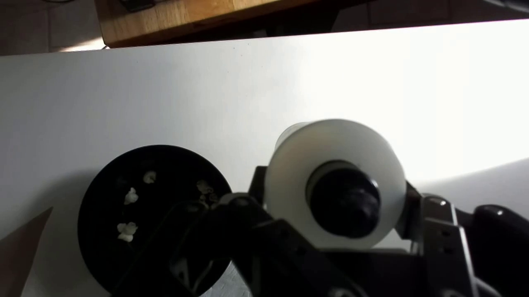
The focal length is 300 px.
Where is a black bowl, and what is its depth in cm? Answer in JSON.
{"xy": [179, 165], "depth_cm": 38.1}
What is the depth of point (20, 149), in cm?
40.6
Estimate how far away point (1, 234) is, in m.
0.40
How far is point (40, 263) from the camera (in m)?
0.40
